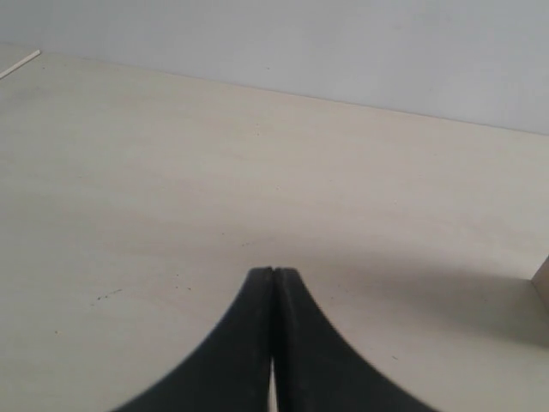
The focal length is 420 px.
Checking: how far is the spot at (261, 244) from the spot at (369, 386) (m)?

roughly 0.320 m

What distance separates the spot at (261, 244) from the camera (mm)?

roughly 383 mm

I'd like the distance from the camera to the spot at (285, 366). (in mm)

roughly 83 mm

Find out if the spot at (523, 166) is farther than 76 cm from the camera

no

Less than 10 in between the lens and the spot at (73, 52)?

no

